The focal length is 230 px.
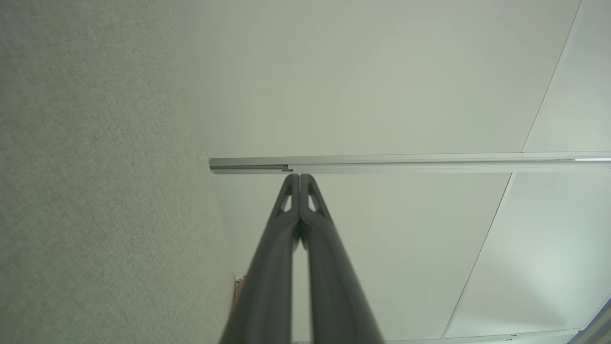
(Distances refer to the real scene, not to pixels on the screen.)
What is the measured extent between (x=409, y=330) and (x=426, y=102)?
1.090 metres

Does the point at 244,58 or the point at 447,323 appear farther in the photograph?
the point at 447,323

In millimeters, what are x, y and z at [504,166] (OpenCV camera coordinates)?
(653, 9, 749)

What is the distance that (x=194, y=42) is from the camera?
1.953ft

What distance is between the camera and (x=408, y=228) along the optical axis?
0.870 meters

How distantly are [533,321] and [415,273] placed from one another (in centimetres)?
72.1

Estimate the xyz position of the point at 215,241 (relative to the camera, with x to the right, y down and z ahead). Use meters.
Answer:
(-0.164, 0.141, 0.420)

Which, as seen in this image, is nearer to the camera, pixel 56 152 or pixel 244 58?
pixel 56 152

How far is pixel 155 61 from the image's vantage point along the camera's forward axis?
26.2cm

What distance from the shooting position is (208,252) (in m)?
0.385

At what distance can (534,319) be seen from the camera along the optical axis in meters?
1.052

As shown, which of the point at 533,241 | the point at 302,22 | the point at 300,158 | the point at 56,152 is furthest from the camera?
the point at 533,241

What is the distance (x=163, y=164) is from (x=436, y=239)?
961 millimetres

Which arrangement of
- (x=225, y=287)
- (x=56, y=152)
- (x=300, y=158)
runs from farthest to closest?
(x=300, y=158), (x=225, y=287), (x=56, y=152)

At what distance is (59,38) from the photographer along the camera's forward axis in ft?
0.487

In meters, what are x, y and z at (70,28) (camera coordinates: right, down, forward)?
(-0.167, -0.097, 0.156)

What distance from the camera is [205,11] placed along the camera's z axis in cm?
56.8

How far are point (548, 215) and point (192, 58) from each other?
1322 mm

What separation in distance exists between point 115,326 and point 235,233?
715mm

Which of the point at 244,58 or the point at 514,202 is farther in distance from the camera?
the point at 514,202

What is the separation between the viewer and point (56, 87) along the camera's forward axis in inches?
5.75

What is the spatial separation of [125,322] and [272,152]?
0.571 meters

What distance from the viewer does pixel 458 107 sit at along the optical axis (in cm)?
67.6
